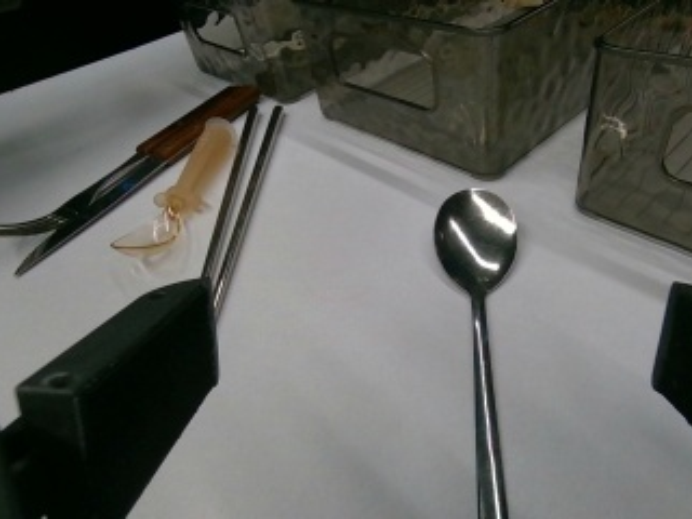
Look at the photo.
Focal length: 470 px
Depth comparison of the spot at 232,271 and the spoon @ 481,284: the farther is the spot at 232,271.
Measured in 3D, the distance from the spot at 115,288 to the spoon @ 481,284 is 175 mm.
The camera is separated from the spot at 115,288 by 239 mm.
In camera coordinates, the spot at 435,483 has a depth of 140 mm.
